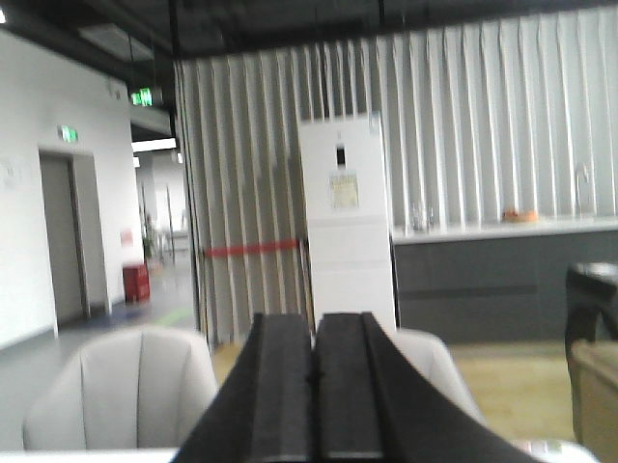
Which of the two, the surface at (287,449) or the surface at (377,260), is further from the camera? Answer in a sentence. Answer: From the camera's viewpoint, the farther of the surface at (287,449) and the surface at (377,260) is the surface at (377,260).
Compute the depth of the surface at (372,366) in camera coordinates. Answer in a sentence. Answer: Along the camera's viewing axis, the surface at (372,366) is 92 mm out.
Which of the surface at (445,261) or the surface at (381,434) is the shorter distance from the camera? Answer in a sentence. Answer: Comparing the surface at (445,261) with the surface at (381,434), the nearer to the camera is the surface at (381,434).
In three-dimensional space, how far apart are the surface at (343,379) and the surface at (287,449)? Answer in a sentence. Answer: In the real scene, the surface at (343,379) and the surface at (287,449) are separated by 21 mm, point to point.
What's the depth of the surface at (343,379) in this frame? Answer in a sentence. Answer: From the lens, the surface at (343,379) is about 89 mm away.
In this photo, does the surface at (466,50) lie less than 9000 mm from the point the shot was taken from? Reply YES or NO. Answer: YES
